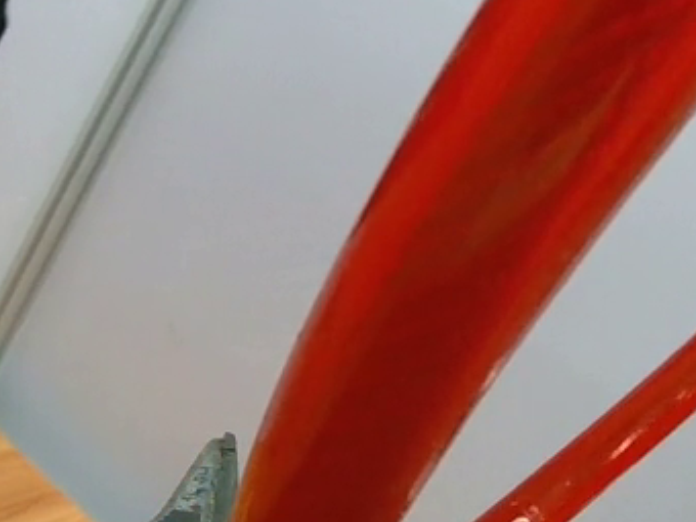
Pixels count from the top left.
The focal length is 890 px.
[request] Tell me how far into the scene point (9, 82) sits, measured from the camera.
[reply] 0.849 metres
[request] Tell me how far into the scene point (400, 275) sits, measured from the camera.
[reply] 0.064 metres
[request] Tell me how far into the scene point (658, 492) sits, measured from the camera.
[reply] 0.749 metres
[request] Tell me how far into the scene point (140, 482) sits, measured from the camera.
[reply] 0.946 metres
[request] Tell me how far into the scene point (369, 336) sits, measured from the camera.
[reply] 0.066 metres
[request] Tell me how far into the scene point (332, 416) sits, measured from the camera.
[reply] 0.069 metres
